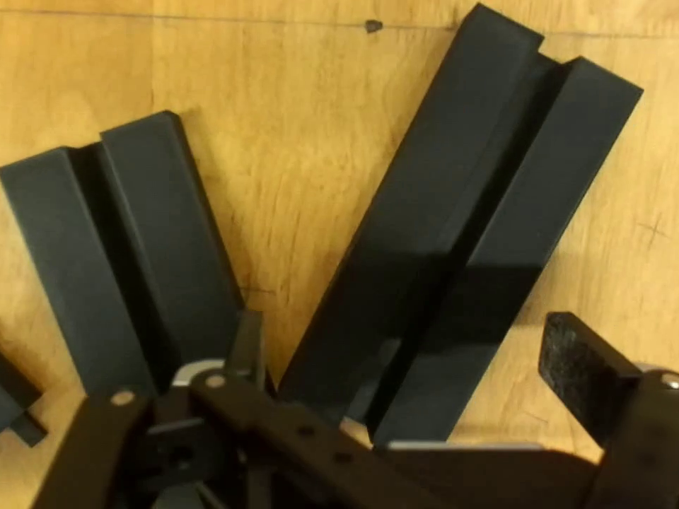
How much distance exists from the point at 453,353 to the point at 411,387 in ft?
0.063

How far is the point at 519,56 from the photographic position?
174mm

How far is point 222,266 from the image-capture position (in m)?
0.179

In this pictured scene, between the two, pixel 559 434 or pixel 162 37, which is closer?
pixel 162 37

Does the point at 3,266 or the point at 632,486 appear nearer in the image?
the point at 632,486

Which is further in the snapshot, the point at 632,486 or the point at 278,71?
the point at 278,71

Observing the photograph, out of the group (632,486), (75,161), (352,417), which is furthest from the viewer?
(352,417)

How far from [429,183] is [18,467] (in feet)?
0.642

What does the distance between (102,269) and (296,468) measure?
0.401ft

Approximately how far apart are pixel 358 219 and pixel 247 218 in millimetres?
42

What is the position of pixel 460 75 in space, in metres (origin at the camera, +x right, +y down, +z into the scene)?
(0.040, -0.059, 0.175)

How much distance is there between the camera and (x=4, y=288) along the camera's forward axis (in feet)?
0.621

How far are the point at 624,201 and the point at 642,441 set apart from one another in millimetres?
132

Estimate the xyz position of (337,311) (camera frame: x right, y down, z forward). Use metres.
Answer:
(-0.001, 0.020, 0.184)

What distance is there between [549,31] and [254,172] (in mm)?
116

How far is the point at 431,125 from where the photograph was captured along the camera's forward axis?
176 mm

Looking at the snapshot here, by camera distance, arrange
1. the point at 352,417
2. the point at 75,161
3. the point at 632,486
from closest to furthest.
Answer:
the point at 632,486
the point at 75,161
the point at 352,417

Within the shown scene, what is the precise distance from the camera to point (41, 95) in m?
0.180

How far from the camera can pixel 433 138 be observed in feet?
0.581

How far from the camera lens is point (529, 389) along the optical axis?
21.2 centimetres

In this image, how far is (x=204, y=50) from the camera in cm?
18.2

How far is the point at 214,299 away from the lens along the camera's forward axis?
18.0 cm

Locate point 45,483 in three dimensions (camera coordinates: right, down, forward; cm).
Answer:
(-4.7, 3.7, 8.1)
